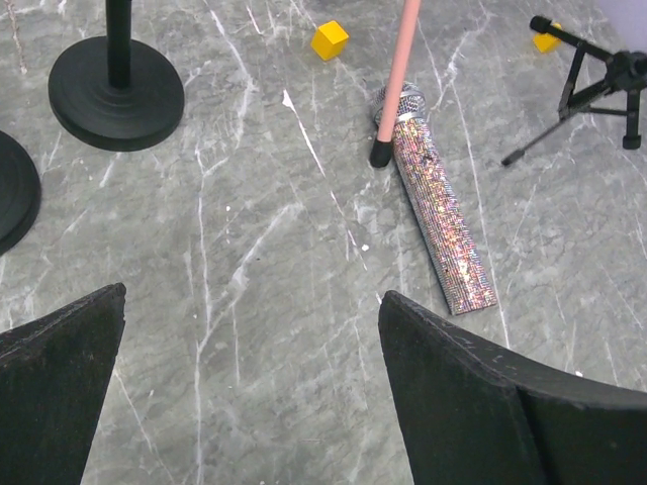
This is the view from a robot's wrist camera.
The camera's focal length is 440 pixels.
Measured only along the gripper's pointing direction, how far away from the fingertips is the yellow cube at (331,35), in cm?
approximately 36.6 centimetres
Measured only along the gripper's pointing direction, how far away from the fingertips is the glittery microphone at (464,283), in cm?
approximately 13.1 centimetres
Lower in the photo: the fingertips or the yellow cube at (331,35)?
the fingertips
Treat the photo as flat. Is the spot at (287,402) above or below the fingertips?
below
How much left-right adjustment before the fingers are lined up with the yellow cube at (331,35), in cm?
right 6.6 centimetres
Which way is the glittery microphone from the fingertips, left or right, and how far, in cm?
right 17.2 centimetres
